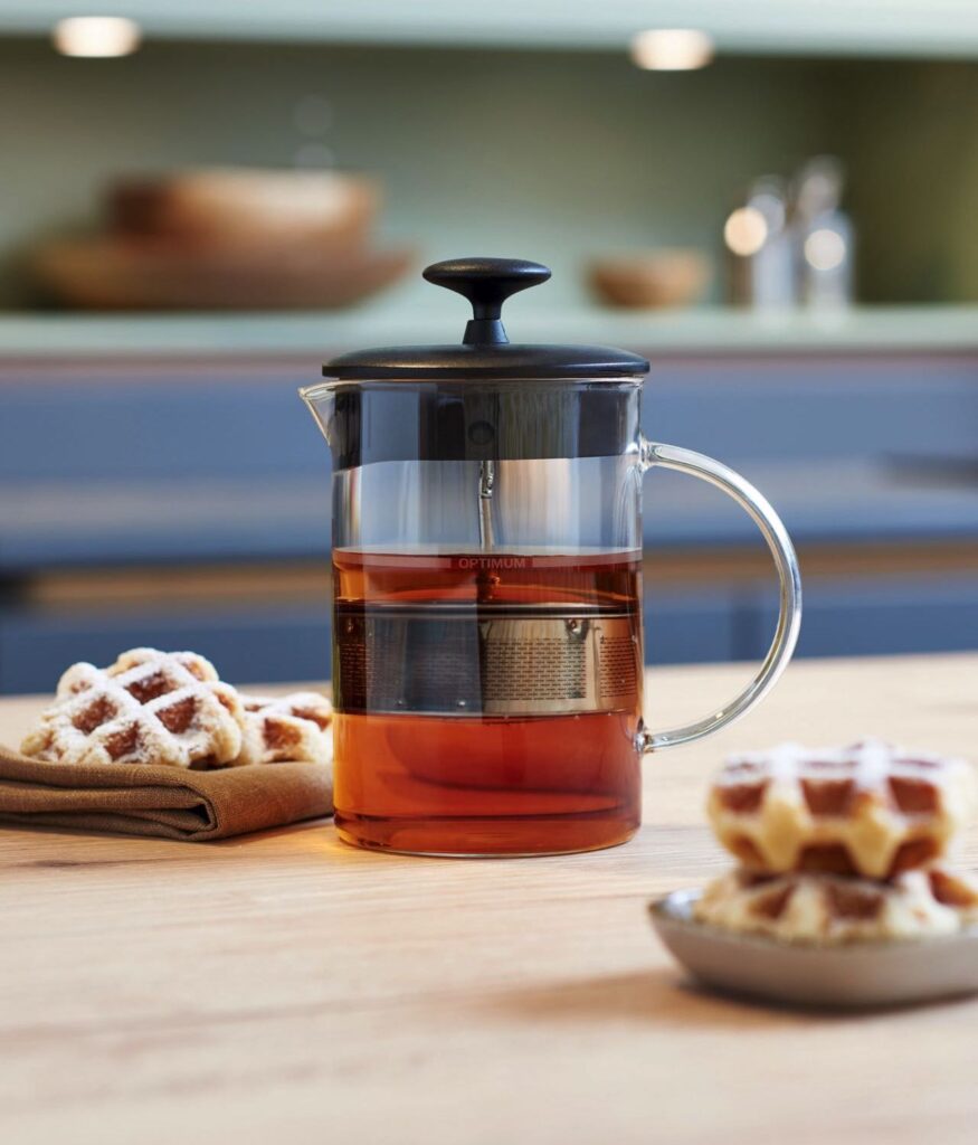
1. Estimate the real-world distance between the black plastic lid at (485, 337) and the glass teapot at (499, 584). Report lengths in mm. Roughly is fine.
Approx. 85 millimeters.
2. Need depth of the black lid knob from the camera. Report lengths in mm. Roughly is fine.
Approx. 934 millimeters.
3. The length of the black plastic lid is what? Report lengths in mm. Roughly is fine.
Approx. 108 millimeters.
